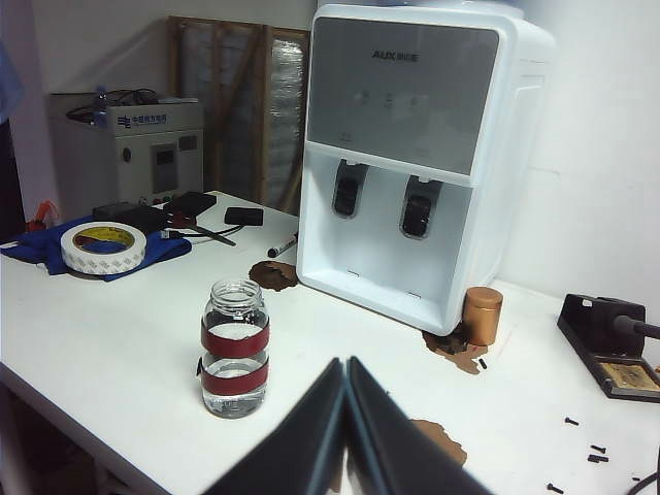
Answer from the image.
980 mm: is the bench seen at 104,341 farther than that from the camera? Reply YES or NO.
NO.
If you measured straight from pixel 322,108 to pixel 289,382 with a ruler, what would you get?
Approx. 330 mm.
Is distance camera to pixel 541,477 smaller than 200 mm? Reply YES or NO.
NO.
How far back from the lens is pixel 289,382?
Approx. 510 mm.
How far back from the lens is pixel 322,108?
Approx. 586 mm.
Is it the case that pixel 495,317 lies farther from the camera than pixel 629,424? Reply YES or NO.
YES.
